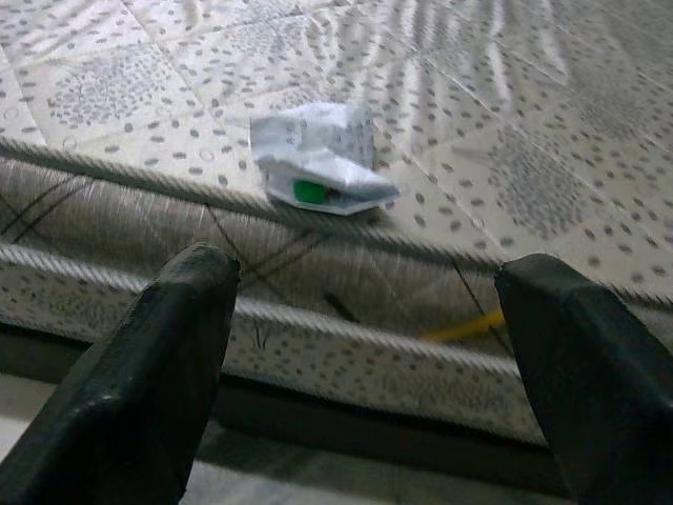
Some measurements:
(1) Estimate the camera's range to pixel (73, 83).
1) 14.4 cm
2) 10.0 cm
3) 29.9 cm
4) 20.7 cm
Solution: 3) 29.9 cm
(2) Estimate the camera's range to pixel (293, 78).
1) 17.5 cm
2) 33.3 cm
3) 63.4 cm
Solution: 2) 33.3 cm
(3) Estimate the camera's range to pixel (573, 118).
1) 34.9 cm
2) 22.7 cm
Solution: 1) 34.9 cm
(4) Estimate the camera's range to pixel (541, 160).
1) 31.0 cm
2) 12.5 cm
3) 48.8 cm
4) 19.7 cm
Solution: 1) 31.0 cm
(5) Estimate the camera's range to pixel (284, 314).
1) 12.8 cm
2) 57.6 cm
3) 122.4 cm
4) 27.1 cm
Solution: 4) 27.1 cm
